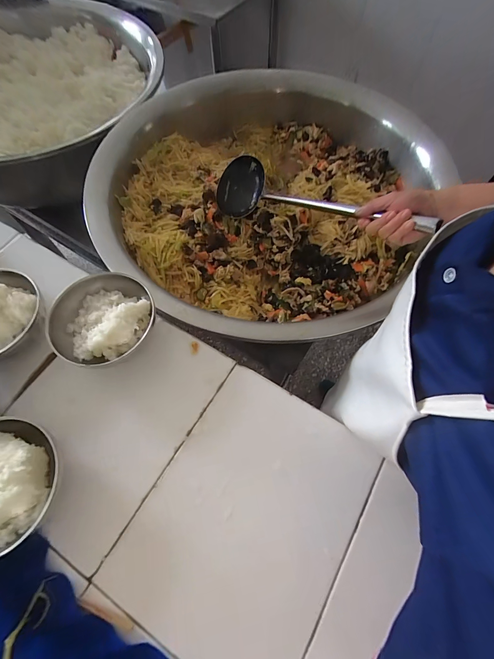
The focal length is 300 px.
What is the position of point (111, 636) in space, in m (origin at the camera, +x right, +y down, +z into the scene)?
(-0.152, 0.342, 0.338)

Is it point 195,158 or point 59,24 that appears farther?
point 59,24

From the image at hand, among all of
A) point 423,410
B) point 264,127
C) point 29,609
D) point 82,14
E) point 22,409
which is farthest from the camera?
point 82,14

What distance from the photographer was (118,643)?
1.099 ft

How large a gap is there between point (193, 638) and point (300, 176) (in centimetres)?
92.2

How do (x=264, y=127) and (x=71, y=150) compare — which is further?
(x=264, y=127)

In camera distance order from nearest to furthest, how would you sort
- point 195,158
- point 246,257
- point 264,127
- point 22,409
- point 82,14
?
point 22,409 → point 246,257 → point 195,158 → point 264,127 → point 82,14

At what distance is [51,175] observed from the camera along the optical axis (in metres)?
0.772

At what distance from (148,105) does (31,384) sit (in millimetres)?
714

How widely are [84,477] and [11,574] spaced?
11.4cm

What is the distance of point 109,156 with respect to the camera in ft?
2.322

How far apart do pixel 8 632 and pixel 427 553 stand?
423mm

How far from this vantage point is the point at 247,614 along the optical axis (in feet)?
1.160

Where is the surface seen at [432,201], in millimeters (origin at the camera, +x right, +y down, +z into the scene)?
(264, -183, 431)

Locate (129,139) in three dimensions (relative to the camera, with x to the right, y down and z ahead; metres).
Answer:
(-0.287, -0.462, 0.737)

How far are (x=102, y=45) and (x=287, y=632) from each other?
59.45 inches

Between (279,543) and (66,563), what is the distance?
0.266m

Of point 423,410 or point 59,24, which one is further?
point 59,24

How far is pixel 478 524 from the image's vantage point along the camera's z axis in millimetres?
169

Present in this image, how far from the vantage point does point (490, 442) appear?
0.178m

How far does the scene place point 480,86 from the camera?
1544 mm

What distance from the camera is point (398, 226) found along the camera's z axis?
447mm

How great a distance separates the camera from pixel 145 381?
47.6 centimetres
